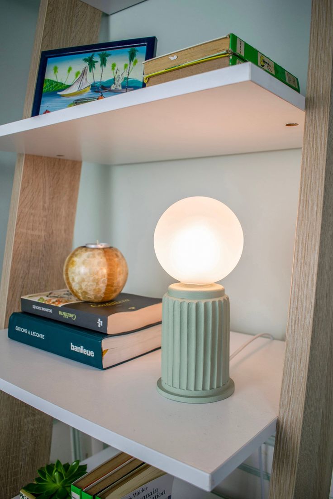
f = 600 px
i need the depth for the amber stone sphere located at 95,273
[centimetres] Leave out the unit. 98.6
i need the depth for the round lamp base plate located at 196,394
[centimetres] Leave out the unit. 78.4
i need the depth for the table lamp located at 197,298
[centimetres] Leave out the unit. 78.1
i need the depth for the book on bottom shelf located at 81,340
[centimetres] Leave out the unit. 90.9
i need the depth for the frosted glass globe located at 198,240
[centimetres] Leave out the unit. 79.3
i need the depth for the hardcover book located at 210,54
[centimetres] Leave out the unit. 72.0
